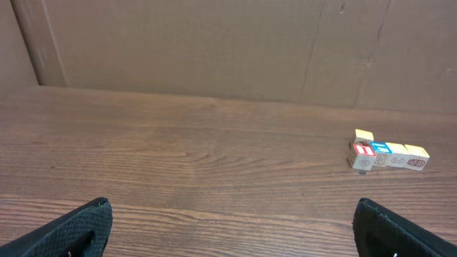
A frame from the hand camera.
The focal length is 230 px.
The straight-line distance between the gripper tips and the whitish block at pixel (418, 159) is 43cm.
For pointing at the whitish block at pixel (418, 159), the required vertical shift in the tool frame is down.
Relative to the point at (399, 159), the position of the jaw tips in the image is lower.
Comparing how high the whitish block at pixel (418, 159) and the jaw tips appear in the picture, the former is higher.
